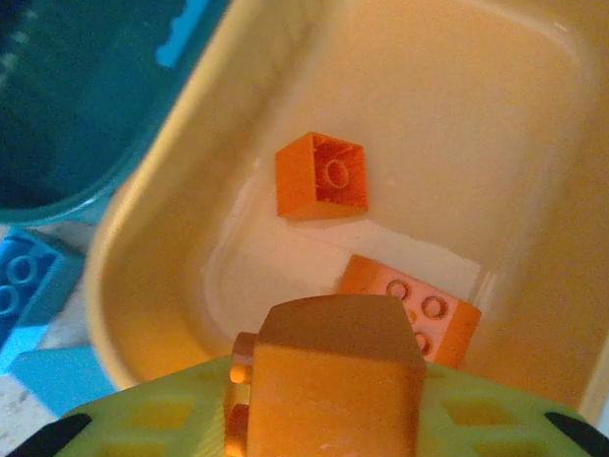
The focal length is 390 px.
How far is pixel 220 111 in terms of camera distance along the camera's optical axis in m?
0.158

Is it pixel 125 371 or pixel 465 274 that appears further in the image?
pixel 465 274

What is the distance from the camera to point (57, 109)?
0.213 meters

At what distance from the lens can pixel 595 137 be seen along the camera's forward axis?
0.554ft

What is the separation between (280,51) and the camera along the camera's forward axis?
0.588 feet

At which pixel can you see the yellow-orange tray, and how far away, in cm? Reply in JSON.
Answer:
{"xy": [484, 89], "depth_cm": 19.0}

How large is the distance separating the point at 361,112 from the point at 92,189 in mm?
128

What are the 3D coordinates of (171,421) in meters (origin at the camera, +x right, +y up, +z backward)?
(-0.025, -0.036, -0.071)

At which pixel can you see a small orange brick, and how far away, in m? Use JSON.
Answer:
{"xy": [321, 175], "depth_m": 0.169}

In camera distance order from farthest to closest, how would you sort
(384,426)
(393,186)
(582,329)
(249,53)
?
1. (393,186)
2. (249,53)
3. (582,329)
4. (384,426)

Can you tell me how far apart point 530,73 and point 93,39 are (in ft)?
0.773

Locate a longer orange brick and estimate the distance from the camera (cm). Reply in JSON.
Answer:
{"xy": [425, 310], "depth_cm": 15.6}

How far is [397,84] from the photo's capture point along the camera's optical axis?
19.6cm

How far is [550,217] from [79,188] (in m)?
0.231

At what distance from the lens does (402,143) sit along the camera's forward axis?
0.191 metres

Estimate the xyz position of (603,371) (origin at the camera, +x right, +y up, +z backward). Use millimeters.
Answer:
(86, -41, -109)

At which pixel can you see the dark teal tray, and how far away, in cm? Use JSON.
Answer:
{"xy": [70, 98], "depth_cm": 21.3}

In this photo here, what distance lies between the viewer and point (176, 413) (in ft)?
0.232

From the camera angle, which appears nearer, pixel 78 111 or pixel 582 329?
pixel 582 329

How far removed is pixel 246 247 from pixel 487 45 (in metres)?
0.158

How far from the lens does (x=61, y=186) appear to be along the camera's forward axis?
0.203 metres
